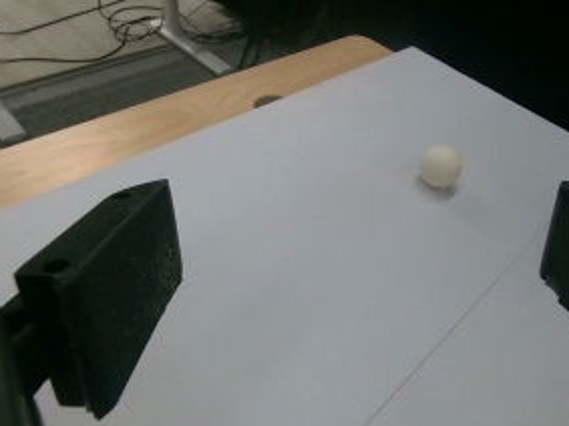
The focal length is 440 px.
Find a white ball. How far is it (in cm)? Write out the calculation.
Pixel: (441, 163)
Edge pixels: (421, 165), (461, 165)
Size in the image = 461 − 421 = 40 px
Physical size ≈ 3.7 cm
Distance = focal length × physical size ÷ size in the image = 440 × 3.7 ÷ 40 = 40.7 cm
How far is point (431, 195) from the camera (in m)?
0.419
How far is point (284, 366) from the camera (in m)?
0.279
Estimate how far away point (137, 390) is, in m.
0.254
